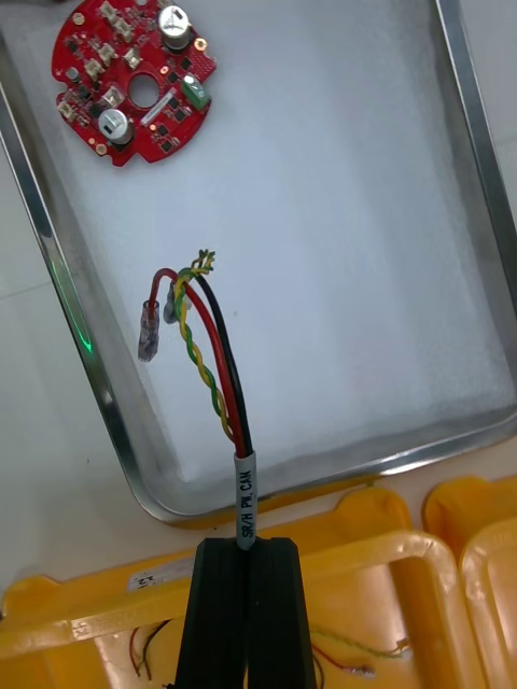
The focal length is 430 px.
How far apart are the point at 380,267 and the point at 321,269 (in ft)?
0.12

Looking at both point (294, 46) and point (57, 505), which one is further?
point (57, 505)

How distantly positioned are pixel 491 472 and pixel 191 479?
0.20 meters

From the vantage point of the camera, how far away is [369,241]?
0.26m

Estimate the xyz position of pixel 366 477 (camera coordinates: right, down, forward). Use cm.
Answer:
(7.1, 8.0, 25.5)

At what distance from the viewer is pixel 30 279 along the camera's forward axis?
27.7 cm

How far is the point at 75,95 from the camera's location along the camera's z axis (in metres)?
0.24

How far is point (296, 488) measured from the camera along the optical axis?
25.7 cm

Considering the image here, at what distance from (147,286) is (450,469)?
0.772 ft

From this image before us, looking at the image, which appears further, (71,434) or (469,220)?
(71,434)

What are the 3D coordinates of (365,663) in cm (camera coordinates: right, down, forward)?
(8.4, 23.1, 30.2)

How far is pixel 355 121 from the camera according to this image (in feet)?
0.83

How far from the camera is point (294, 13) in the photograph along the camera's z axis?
0.807 ft

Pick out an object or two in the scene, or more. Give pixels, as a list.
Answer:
- white label [245,497]

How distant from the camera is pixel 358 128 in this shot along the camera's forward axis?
0.25 m

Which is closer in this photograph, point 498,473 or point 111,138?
point 111,138

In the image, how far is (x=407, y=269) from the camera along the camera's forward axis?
10.45 inches

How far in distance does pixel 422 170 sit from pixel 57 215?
0.724ft
